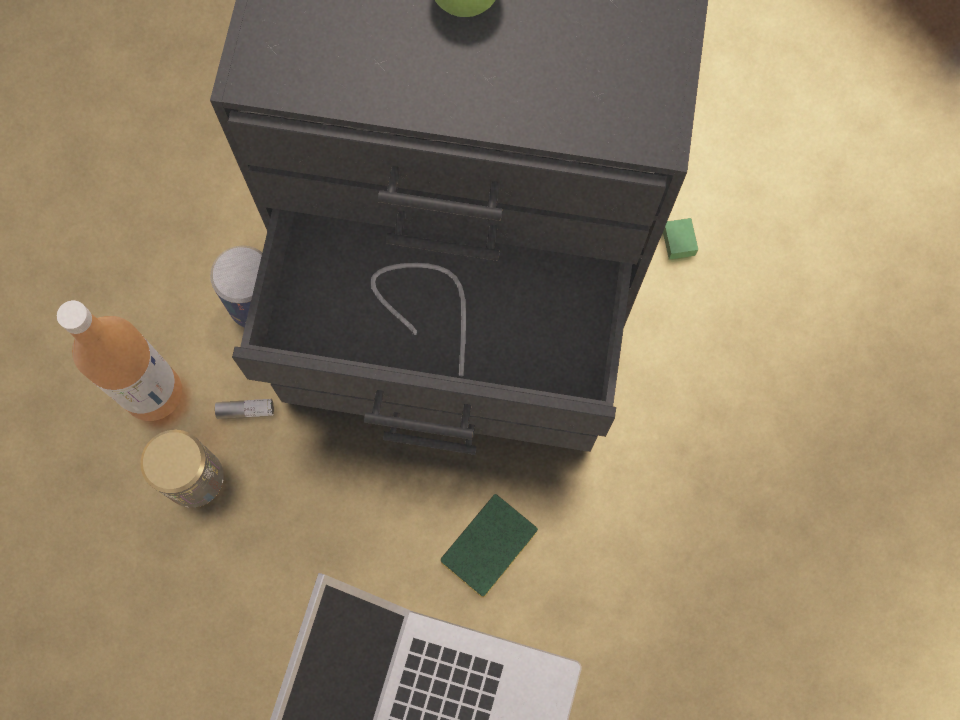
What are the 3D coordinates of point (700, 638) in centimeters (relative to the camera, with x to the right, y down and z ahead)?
(26.2, 33.1, 135.6)

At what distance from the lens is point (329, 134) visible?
39.46 inches

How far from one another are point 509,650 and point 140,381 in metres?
0.528

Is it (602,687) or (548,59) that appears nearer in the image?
(548,59)

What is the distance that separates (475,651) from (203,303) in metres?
0.561

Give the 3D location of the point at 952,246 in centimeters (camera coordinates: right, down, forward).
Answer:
(62.3, -15.0, 150.2)

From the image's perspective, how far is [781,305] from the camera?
1477 mm

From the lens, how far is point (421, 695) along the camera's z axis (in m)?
1.323

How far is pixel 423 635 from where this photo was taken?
52.89 inches

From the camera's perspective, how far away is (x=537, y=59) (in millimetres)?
1011

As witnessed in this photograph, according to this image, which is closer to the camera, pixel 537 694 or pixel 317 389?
pixel 317 389

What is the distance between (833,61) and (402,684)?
1.013 metres

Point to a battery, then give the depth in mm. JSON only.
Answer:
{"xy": [244, 408], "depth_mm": 1412}

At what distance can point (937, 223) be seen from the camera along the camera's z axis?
151.1 centimetres

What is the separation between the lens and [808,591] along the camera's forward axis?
54.04 inches

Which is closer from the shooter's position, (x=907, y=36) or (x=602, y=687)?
(x=602, y=687)

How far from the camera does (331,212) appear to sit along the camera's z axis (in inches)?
45.82

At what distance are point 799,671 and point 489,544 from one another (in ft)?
1.296
